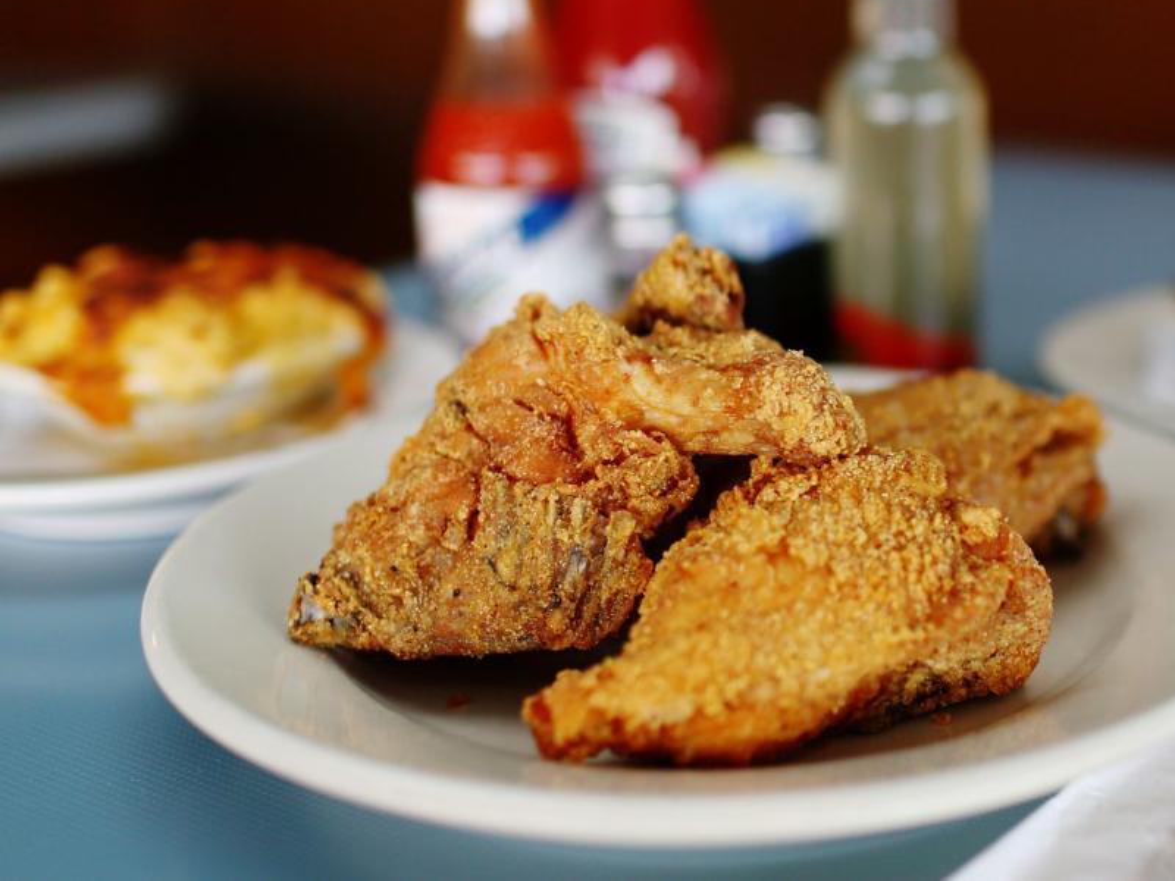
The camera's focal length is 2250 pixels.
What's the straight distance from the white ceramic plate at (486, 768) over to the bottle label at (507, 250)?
34.2 cm.

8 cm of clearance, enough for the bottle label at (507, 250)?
Yes.

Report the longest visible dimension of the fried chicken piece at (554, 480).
11.9 cm.

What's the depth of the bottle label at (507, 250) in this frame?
73.6 cm.

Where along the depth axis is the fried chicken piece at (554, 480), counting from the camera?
47.1 cm.

